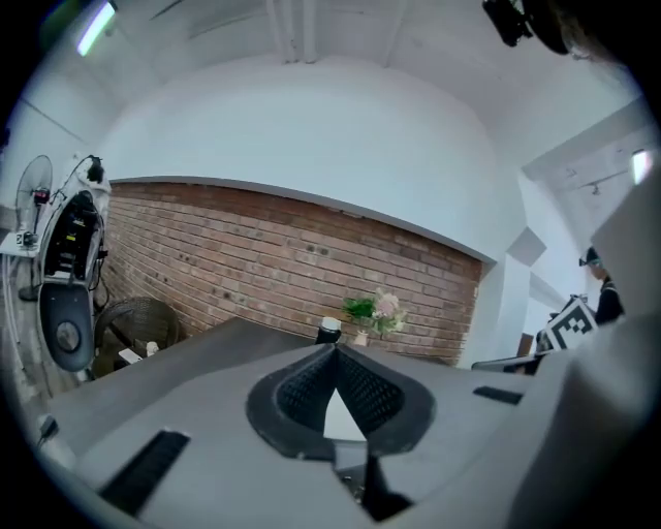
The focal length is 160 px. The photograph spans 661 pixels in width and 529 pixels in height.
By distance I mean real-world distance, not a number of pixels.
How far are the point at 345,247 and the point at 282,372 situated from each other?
73.9 centimetres

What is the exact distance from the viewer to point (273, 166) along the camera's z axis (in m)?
0.655

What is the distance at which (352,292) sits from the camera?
2.528ft

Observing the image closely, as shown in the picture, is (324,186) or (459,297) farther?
(459,297)

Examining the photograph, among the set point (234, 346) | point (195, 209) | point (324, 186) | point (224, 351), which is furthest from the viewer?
point (195, 209)

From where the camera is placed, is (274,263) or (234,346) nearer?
(234,346)

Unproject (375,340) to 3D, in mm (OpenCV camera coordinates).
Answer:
(224, 403, 758)

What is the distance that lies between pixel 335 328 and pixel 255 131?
1.096 m

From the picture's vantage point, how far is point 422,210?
2.251 feet

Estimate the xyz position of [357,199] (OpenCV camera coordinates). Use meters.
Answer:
(0.113, -0.291, 0.669)

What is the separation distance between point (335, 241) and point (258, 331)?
0.569 m

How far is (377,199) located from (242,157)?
726 millimetres

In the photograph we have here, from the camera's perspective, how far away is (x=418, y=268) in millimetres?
803

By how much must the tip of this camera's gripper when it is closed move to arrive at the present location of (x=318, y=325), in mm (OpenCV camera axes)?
(-79, 256, 636)

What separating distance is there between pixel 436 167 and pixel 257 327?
4.202 feet

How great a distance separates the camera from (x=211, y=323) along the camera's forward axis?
0.705m

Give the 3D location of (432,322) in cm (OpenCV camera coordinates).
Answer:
(57.7, 34.1, 78.4)

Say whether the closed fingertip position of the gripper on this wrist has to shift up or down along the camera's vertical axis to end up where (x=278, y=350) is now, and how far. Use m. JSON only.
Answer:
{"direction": "down", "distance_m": 0.280}

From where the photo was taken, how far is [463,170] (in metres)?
0.725

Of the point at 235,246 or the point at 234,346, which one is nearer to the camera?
the point at 234,346

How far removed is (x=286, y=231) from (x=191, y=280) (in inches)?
25.04

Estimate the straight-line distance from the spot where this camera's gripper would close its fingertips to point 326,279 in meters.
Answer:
0.659

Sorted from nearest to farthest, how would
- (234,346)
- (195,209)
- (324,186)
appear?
(234,346) → (324,186) → (195,209)

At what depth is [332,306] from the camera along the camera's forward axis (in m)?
0.759

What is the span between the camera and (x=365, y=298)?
773 millimetres

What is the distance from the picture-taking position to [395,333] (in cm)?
76.7

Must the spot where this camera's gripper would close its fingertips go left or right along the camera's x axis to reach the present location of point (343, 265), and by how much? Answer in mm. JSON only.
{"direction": "right", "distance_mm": 45}
